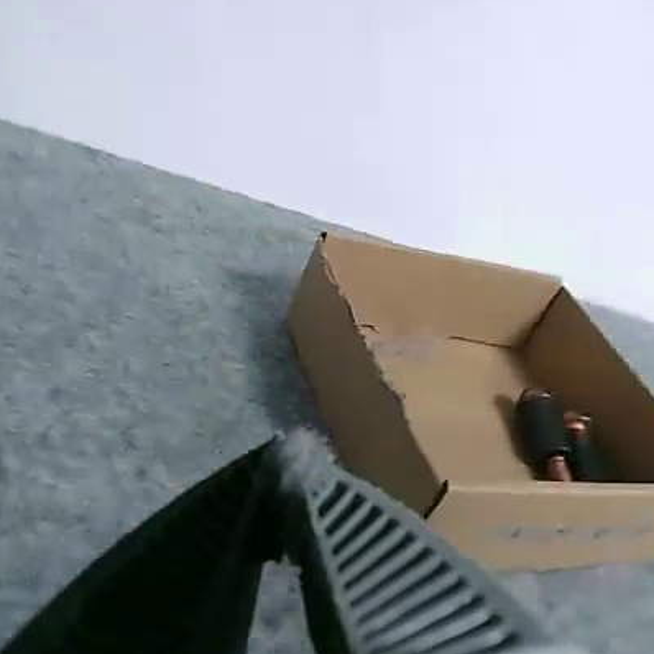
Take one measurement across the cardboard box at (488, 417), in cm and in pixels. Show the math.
Actual size ≈ 18.8 cm
Opposite edges: (341, 237), (607, 561)
Apparent size = √((607 - 341)² + (561 - 237)²) = 419 px
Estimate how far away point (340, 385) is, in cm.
31.6
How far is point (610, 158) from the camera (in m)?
0.498
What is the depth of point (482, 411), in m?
0.382
